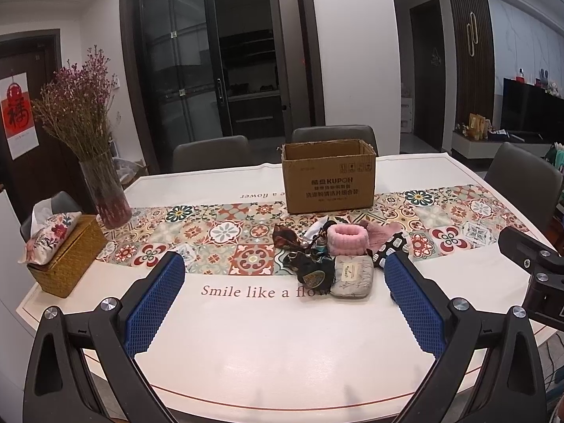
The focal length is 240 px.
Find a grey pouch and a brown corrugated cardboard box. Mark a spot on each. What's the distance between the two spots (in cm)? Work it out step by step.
Grey pouch: pixel (353, 271), depth ≈ 41.6 cm
Brown corrugated cardboard box: pixel (325, 176), depth ≈ 58.6 cm
Gap in the image plane ≈ 18.1 cm
Depth gap = 58.6 − 41.6 = 17.0 cm
Total distance = √(gap in the image plane² + depth gap²) = √(18.1² + 17.0²) = 24.8 cm
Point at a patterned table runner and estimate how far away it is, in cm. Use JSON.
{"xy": [218, 239], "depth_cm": 57.8}
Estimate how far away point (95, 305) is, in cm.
37.0
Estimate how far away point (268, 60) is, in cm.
351.7
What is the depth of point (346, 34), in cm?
140.9
